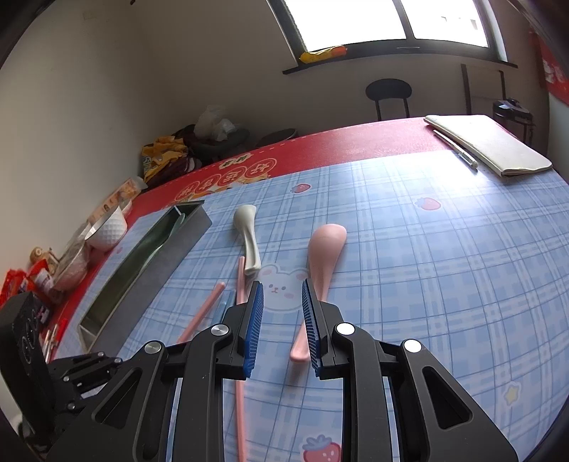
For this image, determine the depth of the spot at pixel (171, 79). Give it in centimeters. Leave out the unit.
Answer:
100.8
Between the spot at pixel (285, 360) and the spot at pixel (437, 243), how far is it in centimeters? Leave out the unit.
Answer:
16.6
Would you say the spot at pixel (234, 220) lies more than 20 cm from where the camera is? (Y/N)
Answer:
Y
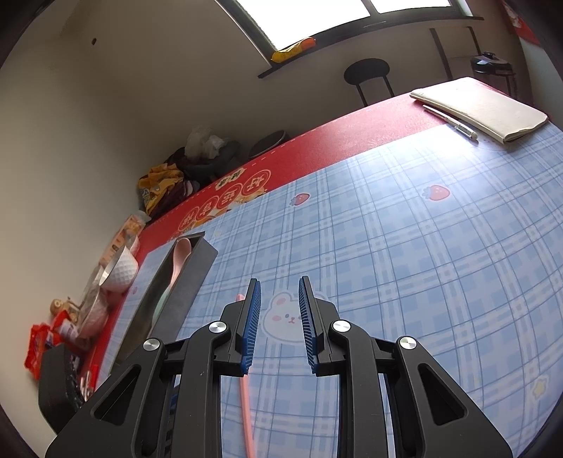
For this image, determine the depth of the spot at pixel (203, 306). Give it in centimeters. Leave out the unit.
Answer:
26.1
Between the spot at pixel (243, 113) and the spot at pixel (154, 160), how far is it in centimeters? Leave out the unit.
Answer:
61.1
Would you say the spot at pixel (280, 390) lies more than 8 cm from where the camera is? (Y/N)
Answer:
Y
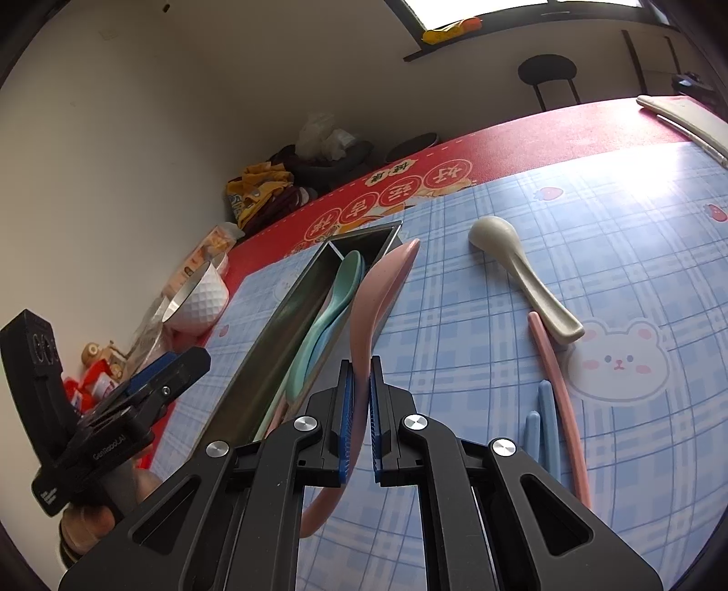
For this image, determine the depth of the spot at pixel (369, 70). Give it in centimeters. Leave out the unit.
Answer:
83.6
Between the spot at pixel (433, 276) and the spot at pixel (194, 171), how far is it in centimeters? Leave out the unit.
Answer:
103.0
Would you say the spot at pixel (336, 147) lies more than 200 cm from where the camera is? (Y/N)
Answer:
N
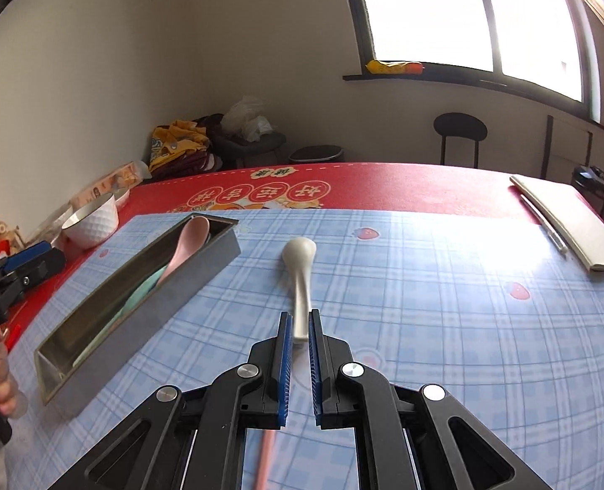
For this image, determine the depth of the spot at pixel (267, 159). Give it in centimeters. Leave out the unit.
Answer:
120.0
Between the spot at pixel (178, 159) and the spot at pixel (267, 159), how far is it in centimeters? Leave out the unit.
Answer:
49.1
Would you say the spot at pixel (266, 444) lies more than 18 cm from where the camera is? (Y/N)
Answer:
N
